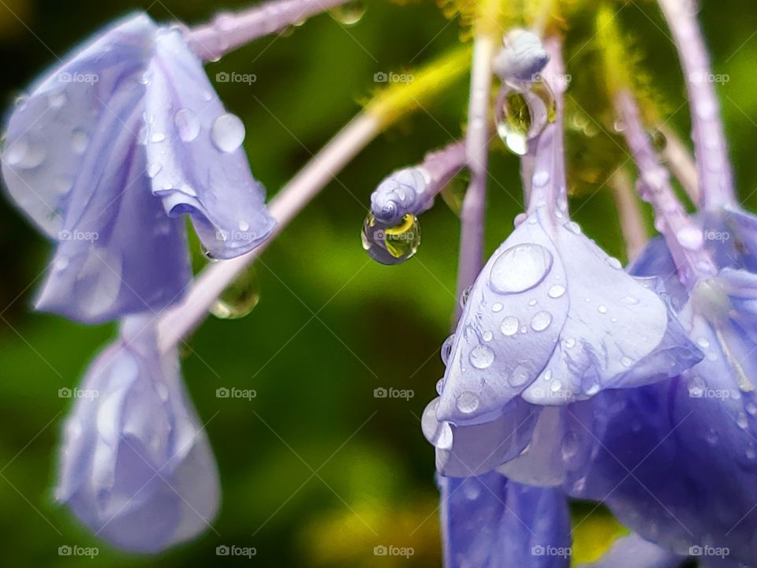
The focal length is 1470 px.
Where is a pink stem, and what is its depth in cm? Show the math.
Location: (281, 212)
Edges: (160, 345), (373, 117)
Span in the image = √((373 - 160)² + (345 - 117)²) = 312 px
Real span ≈ 2.2 cm
Depth = focal length × real span / span in the image = 1470 × 2.2 / 312 = 10.4 cm
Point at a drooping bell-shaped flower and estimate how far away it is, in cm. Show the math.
Location: (546, 328)
Edges: (477, 473), (559, 63)
Span in the image = √((559 - 477)² + (473 - 63)²) = 418 px
Real span ≈ 2.3 cm
Depth = focal length × real span / span in the image = 1470 × 2.3 / 418 = 8.1 cm
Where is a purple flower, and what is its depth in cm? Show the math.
Location: (137, 449)
Edges: (124, 321), (150, 551)
Span in the image = √((150 - 124)² + (551 - 321)²) = 231 px
Real span ≈ 1.6 cm
Depth = focal length × real span / span in the image = 1470 × 1.6 / 231 = 10.2 cm
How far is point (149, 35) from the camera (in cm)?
9.4
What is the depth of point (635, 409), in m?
0.085
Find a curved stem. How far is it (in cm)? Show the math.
Location: (476, 164)
Edges: (457, 308), (486, 34)
Span in the image = √((486 - 457)² + (308 - 34)²) = 276 px
Real span ≈ 1.8 cm
Depth = focal length × real span / span in the image = 1470 × 1.8 / 276 = 9.6 cm
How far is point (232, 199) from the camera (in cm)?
8.9
